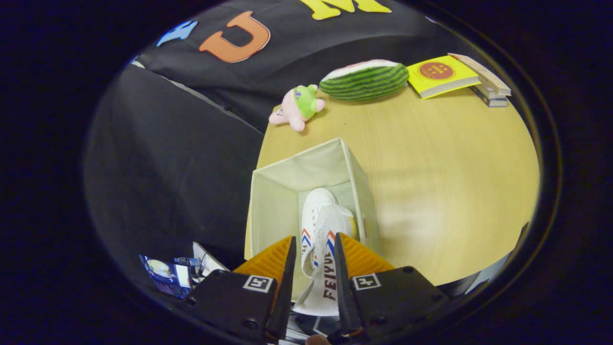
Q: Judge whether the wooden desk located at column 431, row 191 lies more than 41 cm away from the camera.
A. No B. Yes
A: A. No
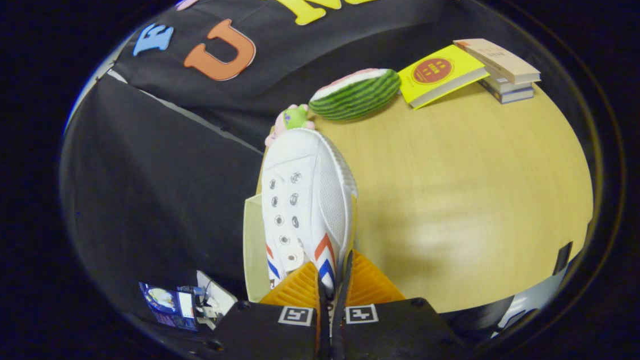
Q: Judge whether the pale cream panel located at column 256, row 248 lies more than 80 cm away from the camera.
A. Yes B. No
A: B. No
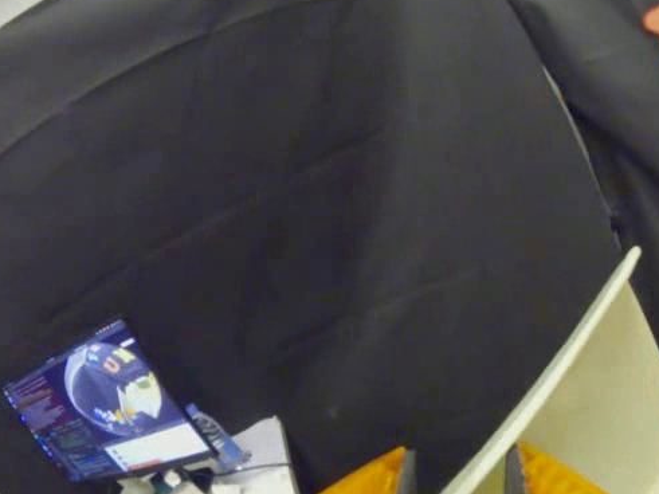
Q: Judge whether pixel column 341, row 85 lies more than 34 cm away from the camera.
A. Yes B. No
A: A. Yes
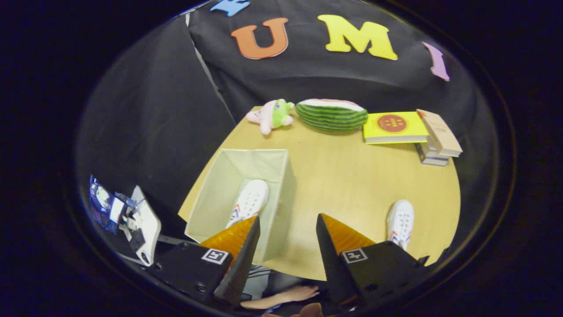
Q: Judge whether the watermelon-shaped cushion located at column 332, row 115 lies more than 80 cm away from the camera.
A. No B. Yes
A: A. No
